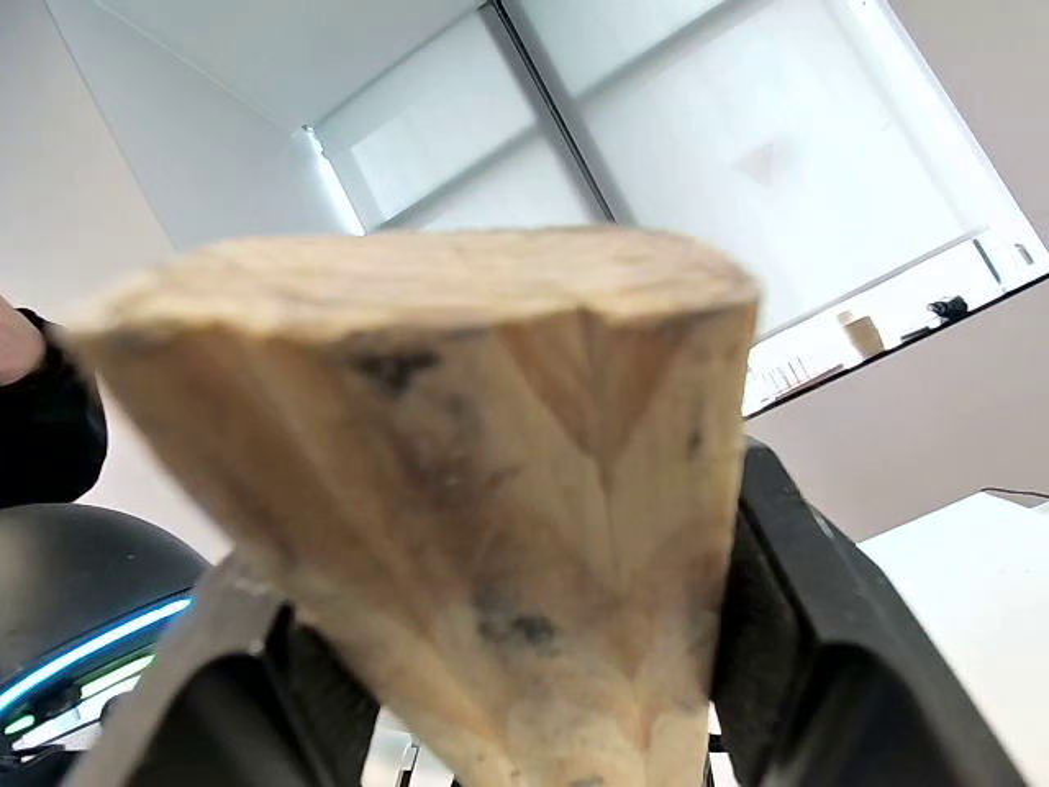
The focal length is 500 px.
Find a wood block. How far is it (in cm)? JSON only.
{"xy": [441, 427], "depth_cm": 4.7}
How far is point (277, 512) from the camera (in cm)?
5.2
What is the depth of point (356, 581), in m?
0.055
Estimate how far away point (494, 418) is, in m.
0.046
